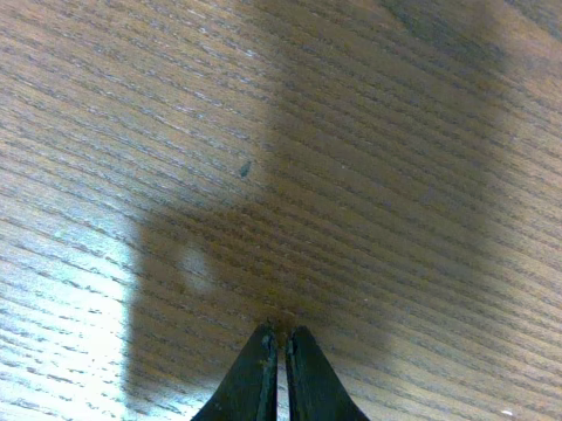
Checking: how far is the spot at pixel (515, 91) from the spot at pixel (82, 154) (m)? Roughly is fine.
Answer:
0.11 metres.
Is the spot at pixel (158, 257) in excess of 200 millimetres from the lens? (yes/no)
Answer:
No.
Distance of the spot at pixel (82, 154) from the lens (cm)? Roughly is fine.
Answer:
9 centimetres.
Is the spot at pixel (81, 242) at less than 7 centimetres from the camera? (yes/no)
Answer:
No.
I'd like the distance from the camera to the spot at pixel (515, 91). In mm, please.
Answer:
101 millimetres.
